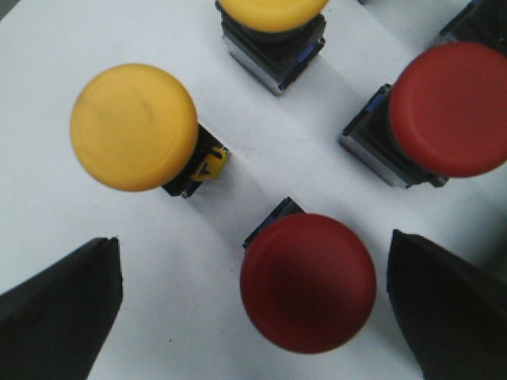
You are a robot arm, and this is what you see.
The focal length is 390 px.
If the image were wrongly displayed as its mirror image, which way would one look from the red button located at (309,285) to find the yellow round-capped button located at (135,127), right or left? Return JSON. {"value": "right"}
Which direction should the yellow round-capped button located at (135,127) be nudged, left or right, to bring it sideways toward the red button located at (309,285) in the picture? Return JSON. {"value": "right"}
